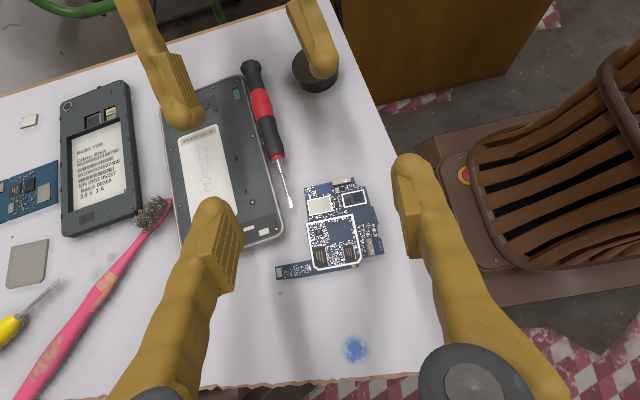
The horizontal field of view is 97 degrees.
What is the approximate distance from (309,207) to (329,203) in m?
0.014

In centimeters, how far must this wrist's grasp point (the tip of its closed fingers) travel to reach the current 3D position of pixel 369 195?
7.5

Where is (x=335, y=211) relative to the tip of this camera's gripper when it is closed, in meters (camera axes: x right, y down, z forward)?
(0.014, 0.006, 0.064)

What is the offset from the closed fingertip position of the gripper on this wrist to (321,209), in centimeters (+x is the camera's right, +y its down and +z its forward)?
(0.5, 0.5, 6.4)

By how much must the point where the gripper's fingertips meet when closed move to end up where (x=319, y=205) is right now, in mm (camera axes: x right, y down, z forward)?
(3, 2, 65)

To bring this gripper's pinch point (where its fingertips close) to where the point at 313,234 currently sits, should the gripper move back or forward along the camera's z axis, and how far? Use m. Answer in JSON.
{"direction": "forward", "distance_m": 0.061}

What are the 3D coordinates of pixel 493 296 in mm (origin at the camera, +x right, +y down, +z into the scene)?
(405, 225, 665)

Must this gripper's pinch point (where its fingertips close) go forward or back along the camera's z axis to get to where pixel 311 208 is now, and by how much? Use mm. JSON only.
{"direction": "forward", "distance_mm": 65}

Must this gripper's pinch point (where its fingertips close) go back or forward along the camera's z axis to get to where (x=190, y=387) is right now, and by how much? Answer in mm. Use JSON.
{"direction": "back", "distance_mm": 60}

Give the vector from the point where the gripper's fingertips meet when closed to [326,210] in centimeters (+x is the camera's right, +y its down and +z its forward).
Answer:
(0.8, 0.6, 6.3)

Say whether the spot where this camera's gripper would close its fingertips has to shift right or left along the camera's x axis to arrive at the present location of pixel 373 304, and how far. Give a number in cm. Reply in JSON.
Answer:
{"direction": "right", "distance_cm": 3.7}

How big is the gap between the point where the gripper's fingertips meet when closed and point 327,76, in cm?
7.4

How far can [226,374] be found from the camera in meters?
0.184

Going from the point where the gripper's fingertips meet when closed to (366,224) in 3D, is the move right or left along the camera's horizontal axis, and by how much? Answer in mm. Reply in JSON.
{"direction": "right", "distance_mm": 35}

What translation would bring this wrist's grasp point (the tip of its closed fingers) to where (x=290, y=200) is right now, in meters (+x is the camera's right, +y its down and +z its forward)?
(-0.017, -0.001, 0.064)

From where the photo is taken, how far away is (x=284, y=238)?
0.202m

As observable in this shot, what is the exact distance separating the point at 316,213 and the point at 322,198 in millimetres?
12

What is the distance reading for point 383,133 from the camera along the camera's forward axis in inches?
8.33

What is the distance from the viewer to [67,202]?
0.758 feet
